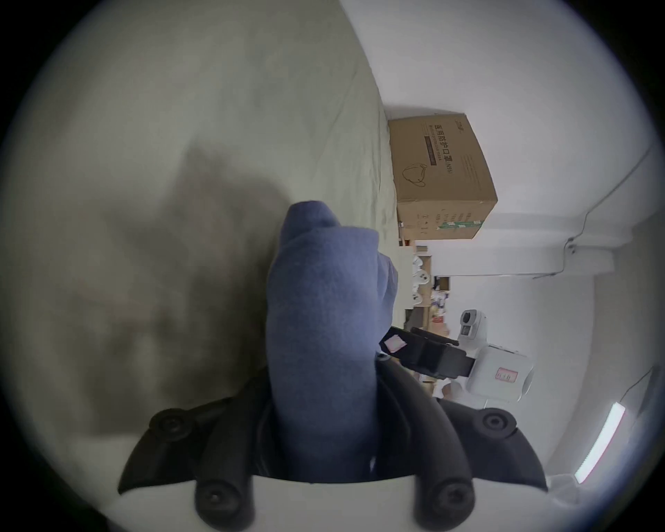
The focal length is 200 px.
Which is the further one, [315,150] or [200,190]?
[315,150]

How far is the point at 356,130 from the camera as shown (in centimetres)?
27.3

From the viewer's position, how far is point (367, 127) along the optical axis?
1.145 ft

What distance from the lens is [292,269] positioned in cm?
7.2

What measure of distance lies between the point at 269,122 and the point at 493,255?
3.52 metres

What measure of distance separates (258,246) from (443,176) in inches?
37.91

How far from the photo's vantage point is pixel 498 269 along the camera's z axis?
243.7 cm

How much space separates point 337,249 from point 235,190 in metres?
0.06

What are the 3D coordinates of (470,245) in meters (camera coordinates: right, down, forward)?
(2.163, -0.332, 2.602)

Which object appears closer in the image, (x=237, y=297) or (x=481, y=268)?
(x=237, y=297)

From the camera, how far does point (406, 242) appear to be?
132.4cm

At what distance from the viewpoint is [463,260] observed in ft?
8.63

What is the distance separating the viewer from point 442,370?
0.18m

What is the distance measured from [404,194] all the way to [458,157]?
1.198 feet

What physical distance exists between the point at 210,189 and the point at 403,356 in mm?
249

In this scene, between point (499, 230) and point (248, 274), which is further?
point (499, 230)

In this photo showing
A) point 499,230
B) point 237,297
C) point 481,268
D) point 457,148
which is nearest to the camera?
point 237,297

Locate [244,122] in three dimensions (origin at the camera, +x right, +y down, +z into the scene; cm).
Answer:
(-4.8, -7.8, 8.1)

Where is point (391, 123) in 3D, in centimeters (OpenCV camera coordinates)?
(34.6, -85.1, 93.3)

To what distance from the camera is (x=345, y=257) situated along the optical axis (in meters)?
0.08

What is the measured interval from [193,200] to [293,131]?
98mm

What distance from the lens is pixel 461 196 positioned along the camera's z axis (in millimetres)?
721

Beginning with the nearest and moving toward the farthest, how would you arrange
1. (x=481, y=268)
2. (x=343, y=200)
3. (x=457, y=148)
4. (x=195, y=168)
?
(x=195, y=168), (x=343, y=200), (x=457, y=148), (x=481, y=268)
